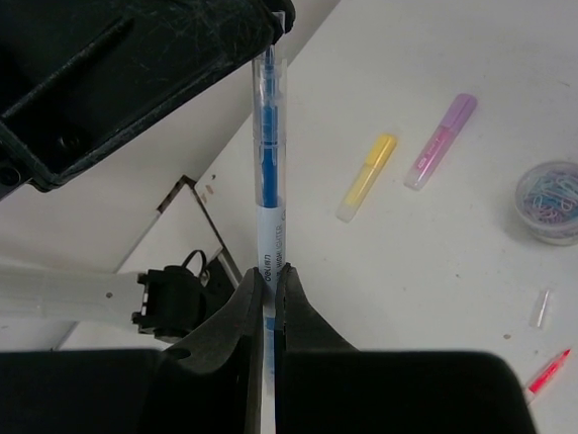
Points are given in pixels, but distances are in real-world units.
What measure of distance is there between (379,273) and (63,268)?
2.092ft

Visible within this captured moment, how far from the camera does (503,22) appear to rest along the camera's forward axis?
1.489 feet

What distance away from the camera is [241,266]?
597mm

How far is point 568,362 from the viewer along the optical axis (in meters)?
0.32

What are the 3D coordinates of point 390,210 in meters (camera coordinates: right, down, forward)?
(0.119, -0.007, 0.467)

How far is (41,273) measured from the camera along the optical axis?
1.408 feet

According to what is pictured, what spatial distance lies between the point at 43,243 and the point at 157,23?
0.75m

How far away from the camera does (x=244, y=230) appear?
0.62 m

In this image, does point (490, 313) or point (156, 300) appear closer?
point (490, 313)

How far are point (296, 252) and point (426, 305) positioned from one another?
191 millimetres

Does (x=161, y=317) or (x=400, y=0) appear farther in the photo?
(x=400, y=0)

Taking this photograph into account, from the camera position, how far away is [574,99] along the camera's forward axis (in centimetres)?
38.0

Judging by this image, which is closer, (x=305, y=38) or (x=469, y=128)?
(x=469, y=128)

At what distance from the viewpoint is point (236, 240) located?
0.62 metres

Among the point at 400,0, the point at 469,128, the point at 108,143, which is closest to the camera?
the point at 108,143

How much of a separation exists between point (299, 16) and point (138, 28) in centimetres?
65.3

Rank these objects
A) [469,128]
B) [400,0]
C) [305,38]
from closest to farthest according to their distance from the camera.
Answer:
[469,128] → [400,0] → [305,38]

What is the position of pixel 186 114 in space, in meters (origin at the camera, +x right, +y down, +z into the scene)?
(-0.179, -0.177, 0.697)

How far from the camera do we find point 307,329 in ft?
0.29

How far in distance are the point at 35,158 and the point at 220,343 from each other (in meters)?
0.09

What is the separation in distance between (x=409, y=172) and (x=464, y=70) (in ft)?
0.45

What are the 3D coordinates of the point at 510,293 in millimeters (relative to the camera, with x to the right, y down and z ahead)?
(202, 70, 359)

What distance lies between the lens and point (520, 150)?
396mm
